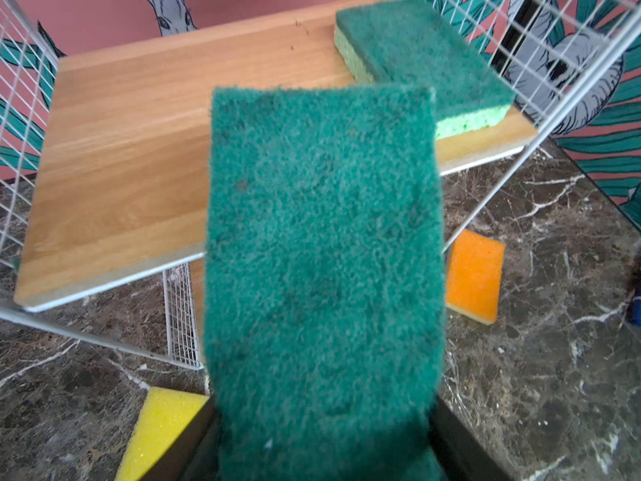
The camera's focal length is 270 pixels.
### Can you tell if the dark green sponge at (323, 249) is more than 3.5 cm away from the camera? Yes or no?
yes

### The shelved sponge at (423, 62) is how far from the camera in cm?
16 cm

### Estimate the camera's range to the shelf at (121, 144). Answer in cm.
16 cm

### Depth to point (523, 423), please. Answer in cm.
32 cm

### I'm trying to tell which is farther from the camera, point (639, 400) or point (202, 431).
point (639, 400)

